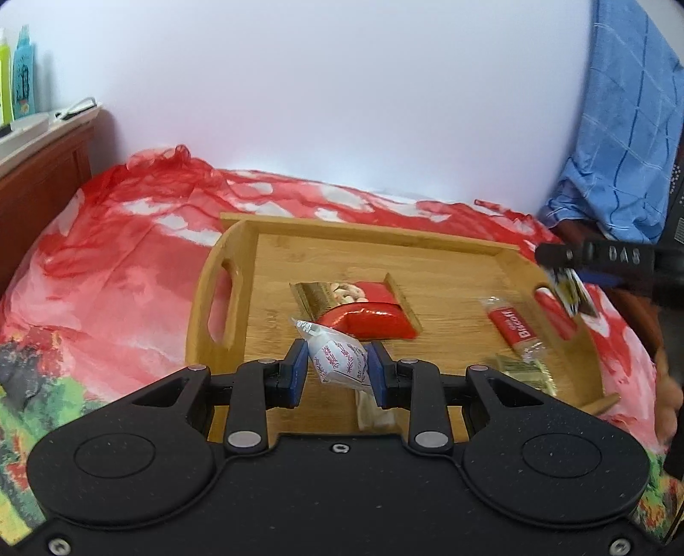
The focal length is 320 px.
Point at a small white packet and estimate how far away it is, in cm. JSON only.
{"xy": [338, 356], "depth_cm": 14.0}
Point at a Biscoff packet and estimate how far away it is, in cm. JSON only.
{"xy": [518, 335], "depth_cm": 26.3}
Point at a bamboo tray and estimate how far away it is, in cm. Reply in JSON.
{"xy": [443, 275], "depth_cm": 33.2}
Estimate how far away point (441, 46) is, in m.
0.428
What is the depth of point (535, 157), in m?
0.569
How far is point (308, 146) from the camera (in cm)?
53.3
